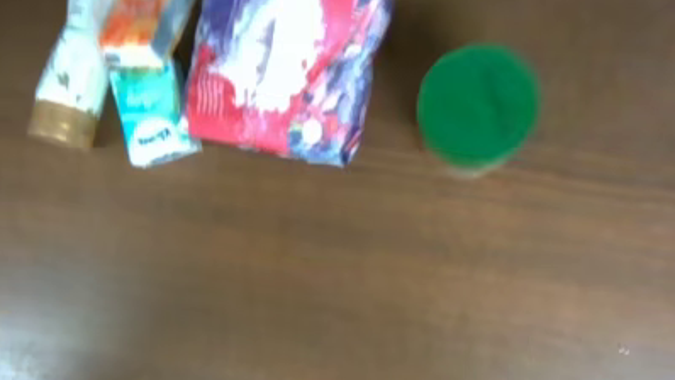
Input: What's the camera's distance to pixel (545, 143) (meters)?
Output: I'd say 0.390 m.
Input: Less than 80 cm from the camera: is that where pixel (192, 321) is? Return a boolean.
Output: True
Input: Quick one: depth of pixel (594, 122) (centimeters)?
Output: I'd say 38.6 cm.
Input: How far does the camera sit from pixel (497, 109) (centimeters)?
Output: It's about 31.5 cm away.
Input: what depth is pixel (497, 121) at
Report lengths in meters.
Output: That's 0.315 m.
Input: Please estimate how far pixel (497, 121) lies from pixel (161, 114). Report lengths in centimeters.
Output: It's about 23.8 cm.
